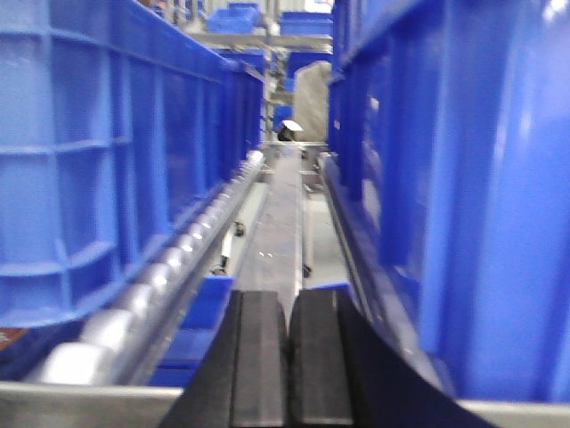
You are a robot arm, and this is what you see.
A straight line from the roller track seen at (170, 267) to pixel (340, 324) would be 10.6 inches long.
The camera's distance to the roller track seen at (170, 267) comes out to 13.7 inches.
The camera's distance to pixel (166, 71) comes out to 13.4 inches.
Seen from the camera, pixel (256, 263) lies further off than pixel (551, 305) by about 7.5 inches.
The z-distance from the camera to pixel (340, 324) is 3.9 inches.
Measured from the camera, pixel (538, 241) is 6.3 inches away.
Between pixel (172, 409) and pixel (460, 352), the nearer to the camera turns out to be pixel (172, 409).
